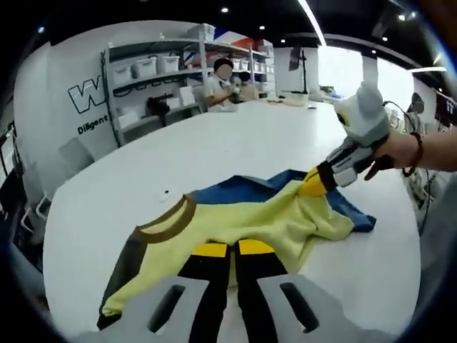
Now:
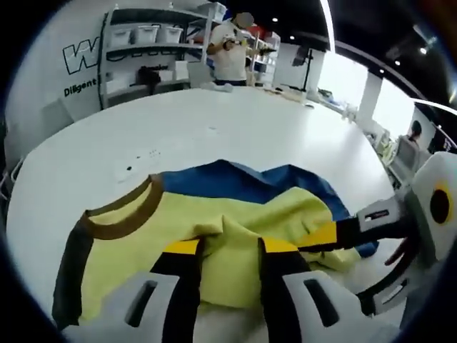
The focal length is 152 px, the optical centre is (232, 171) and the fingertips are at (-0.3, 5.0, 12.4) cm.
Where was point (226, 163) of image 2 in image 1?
[239, 177]
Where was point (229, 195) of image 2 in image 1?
[245, 199]
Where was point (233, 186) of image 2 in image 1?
[247, 192]
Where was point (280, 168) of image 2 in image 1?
[282, 174]
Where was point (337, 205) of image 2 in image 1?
[334, 195]
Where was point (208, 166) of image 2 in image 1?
[227, 181]
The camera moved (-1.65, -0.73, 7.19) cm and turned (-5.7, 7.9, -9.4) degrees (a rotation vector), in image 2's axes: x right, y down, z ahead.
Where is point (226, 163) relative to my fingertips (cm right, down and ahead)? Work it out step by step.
In image 1: (239, 177)
Lens distortion: small
With the camera's turn undone = (239, 177) rotated by (5.7, -7.9, 9.4) degrees = (218, 161)
Shift in x = 218 - 226 = -8 px, too small to triangulate
Depth by eye: about 23.2 cm
Right of the camera = (x - centre x) * depth / focal length = (226 - 232) * 23.2 / 152 = -0.9 cm
Down from the camera = (y - centre y) * depth / focal length = (163 - 171) * 23.2 / 152 = -1.2 cm
From the fingertips = (right, down, depth) - fingertips = (-0.9, -1.2, 23.2) - (-0.3, 5.0, 12.4) = (-0.6, -6.2, 10.8) cm
Would the fingertips close on that exact spot? no
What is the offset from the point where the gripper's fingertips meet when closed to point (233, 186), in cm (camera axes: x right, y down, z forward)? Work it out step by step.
In image 1: (247, 192)
Lens distortion: small
With the camera's turn undone = (247, 192) rotated by (5.7, -7.9, 9.4) degrees = (224, 177)
Shift in x = 224 - 233 = -9 px, too small to triangulate
Depth by eye: about 21.6 cm
Right of the camera = (x - centre x) * depth / focal length = (233 - 232) * 21.6 / 152 = 0.1 cm
Down from the camera = (y - centre y) * depth / focal length = (186 - 171) * 21.6 / 152 = 2.1 cm
From the fingertips = (right, down, depth) - fingertips = (0.1, 2.1, 21.6) - (-0.3, 5.0, 12.4) = (0.4, -2.9, 9.2) cm
Would the fingertips close on that exact spot? no
